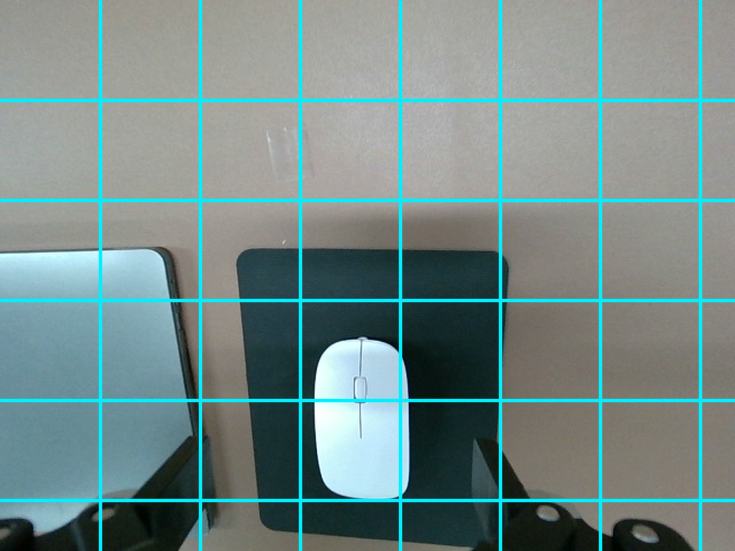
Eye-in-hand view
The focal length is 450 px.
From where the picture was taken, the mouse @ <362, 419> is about 266 millimetres away.
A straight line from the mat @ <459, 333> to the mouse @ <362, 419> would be 78 millimetres long.
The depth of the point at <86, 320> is 285 millimetres.
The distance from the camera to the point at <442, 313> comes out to 267 millimetres.
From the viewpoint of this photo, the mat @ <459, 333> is 268 millimetres away.
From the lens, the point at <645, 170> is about 236 millimetres away.
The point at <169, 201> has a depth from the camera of 270 millimetres.
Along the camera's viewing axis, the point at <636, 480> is 281 millimetres out.
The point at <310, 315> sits 277 millimetres from the camera.
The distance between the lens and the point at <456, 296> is 263 millimetres.
